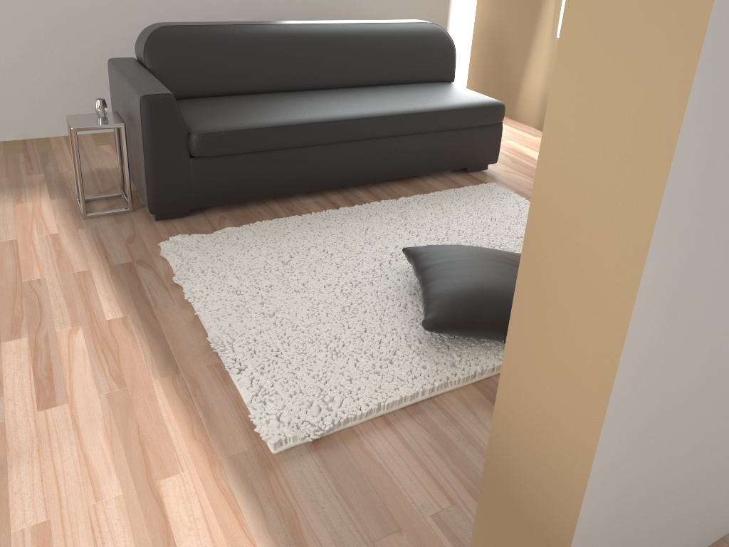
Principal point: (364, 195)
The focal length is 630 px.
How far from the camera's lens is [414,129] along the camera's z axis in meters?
3.61

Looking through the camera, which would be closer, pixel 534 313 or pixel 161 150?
pixel 534 313

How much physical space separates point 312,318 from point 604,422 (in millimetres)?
1423

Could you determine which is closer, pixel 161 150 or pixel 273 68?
pixel 161 150

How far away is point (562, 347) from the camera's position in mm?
1140

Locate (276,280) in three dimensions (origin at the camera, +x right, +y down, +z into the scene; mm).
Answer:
(-364, 349, 2596)

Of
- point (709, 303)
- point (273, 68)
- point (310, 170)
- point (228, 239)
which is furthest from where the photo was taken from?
point (273, 68)

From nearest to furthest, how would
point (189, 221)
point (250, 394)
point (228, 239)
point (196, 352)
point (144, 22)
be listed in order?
point (250, 394) < point (196, 352) < point (228, 239) < point (189, 221) < point (144, 22)

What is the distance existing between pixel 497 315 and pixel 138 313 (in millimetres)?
1341

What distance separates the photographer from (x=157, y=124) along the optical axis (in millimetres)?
2899

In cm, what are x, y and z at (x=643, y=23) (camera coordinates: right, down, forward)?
(40, -25, 90)

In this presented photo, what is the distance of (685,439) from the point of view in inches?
50.3

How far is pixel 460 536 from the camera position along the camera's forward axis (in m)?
1.57

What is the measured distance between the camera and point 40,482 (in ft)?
5.40

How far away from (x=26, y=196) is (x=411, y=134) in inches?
83.3

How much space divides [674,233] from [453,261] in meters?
1.51

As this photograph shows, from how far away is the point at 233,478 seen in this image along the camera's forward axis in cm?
169

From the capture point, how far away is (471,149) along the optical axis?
3919mm

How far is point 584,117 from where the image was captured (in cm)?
102

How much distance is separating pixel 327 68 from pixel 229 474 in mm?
2670

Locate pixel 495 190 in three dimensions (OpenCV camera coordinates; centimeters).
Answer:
(77, -3, 368)

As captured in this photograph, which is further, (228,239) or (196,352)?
(228,239)

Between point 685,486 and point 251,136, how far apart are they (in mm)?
2355
